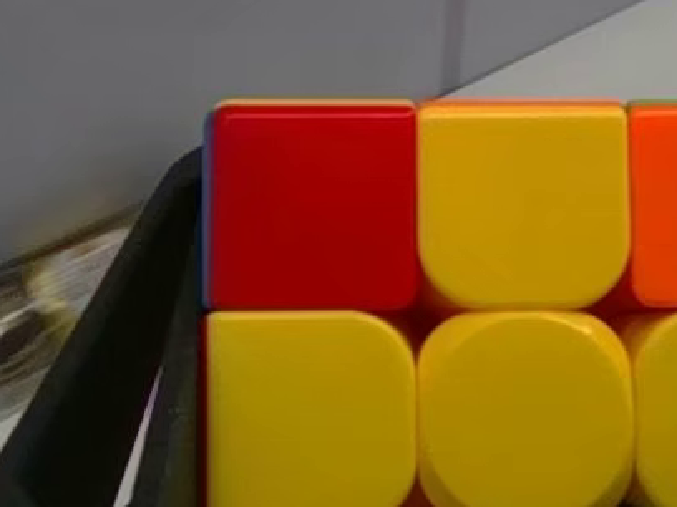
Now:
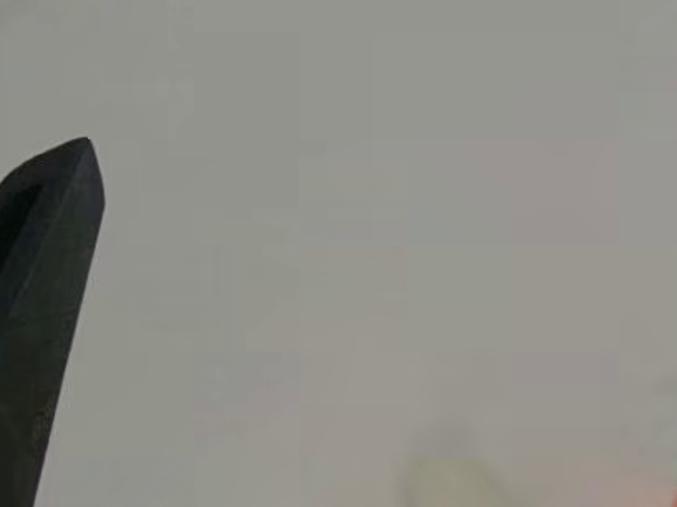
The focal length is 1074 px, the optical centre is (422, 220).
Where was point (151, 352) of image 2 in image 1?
hidden
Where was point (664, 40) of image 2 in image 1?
out of view
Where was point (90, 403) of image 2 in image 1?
hidden
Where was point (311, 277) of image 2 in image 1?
hidden
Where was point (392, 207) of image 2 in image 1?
out of view
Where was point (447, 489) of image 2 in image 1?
out of view
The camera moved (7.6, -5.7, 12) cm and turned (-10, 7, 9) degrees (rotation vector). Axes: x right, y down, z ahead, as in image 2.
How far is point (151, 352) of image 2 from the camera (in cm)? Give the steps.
In image 1: hidden, so can't triangulate
Estimated depth ~ 29.4 cm
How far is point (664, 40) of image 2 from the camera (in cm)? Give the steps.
In image 1: out of view, so can't triangulate
Estimated depth ~ 35.9 cm
